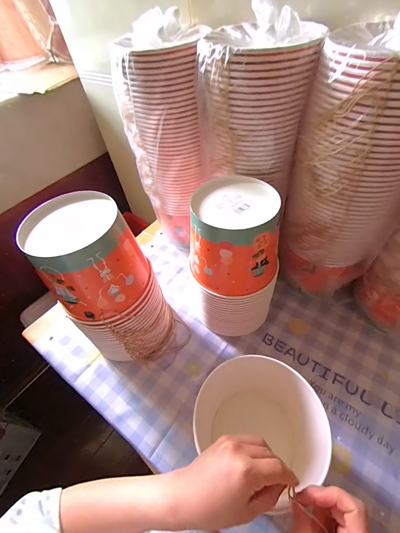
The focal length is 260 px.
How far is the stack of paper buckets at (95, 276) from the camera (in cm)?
44.4
